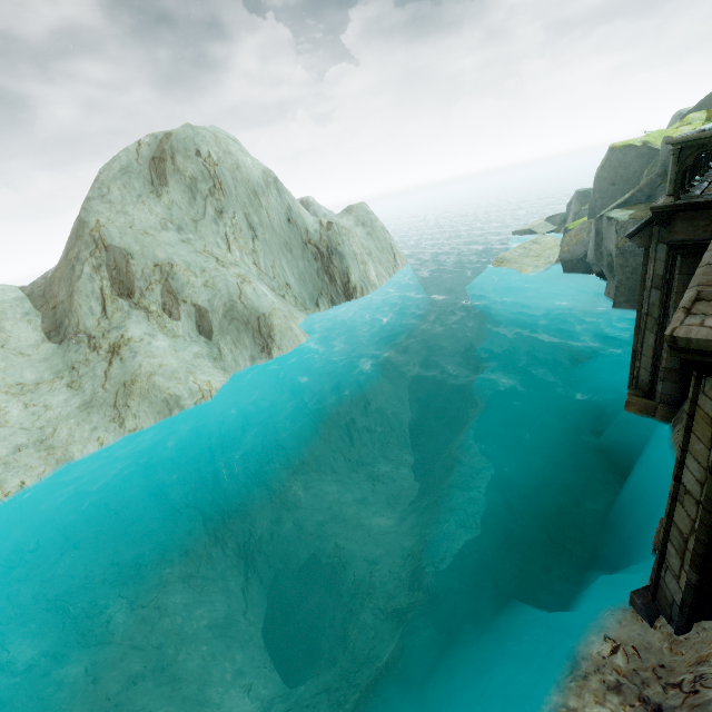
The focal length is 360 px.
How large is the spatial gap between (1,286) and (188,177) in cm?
1200

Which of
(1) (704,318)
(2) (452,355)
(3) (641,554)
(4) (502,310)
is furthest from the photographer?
(2) (452,355)

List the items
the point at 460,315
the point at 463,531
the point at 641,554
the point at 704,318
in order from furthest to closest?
the point at 460,315 > the point at 463,531 > the point at 641,554 > the point at 704,318

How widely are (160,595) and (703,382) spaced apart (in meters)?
16.9

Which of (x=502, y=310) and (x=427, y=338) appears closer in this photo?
(x=502, y=310)

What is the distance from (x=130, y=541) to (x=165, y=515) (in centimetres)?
139

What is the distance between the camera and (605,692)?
5.04 m

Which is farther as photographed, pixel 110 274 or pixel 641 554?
pixel 110 274

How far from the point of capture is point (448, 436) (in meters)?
23.9

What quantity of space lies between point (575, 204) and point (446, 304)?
31323 millimetres

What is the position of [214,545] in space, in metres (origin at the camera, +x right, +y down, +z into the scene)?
(-6.03, 8.07, 15.14)

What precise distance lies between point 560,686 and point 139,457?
52.3ft

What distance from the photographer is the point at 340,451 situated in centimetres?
2094

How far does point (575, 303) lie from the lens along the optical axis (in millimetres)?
20672

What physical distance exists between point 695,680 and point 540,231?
122 feet

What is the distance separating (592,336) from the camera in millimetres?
20312

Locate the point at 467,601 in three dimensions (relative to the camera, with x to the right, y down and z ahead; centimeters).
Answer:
(323, 708, 1027)

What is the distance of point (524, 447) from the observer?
15.1 metres

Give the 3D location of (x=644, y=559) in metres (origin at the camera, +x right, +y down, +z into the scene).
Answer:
(6.74, 4.74, 8.31)

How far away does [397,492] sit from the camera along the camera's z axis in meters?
19.0

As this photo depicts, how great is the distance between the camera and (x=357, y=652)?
11.5m

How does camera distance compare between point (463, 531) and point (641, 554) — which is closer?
point (641, 554)

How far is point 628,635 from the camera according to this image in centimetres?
562
